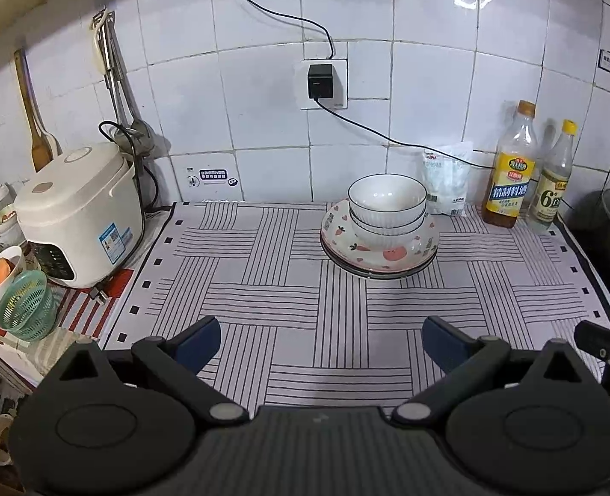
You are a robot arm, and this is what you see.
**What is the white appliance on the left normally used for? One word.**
Cooking

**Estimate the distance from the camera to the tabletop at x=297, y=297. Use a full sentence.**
Seen from the camera, the tabletop at x=297, y=297 lies at a depth of 487 millimeters.

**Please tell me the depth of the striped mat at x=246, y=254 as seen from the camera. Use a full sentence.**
The striped mat at x=246, y=254 appears at a camera distance of 566 millimeters.

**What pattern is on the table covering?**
Blocks of black parallel lines

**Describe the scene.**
A kitchen counter with a line-patterned covering stands against a white tiled wall, with stacked bowls and plates near the back. A white cooker, a green basket and hanging utensils are on the left, while two bottles and a white bag stand on the right. Two black gripper arms reach in from the bottom of the view.

